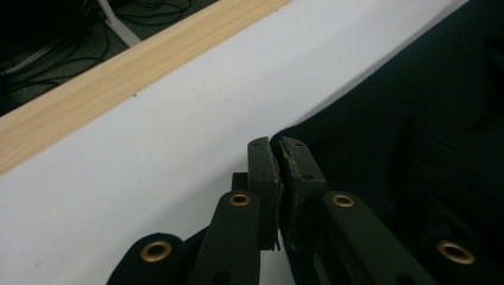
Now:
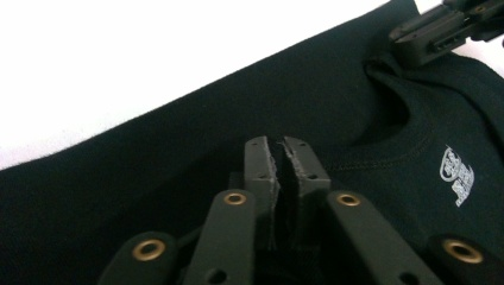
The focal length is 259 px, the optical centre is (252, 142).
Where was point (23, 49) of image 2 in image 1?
[210, 90]
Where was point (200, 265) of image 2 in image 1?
on the gripper
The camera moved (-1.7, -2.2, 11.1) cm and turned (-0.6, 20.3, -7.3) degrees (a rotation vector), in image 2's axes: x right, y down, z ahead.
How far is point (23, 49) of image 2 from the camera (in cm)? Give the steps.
In image 1: (210, 90)
Lens distortion: small
Corrected for the turn = (210, 90) rotated by (0.6, -20.3, 7.3) degrees = (114, 68)
Shift in x = 114 - 23 = 91 px
Pixels from centre = 114 - 252 = -138 px
Depth = (focal length · move right - pixels from centre · move ahead) / shift = (259 · (-1.7) - (-138) · 11.1) / 91 = (-440.3 - (-1531.8)) / 91 = 1091.5 / 91 = 12.0 cm
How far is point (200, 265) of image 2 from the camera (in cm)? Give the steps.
In image 1: it moves with the camera, so can't triangulate
Depth by eye ≈ 4.8 cm
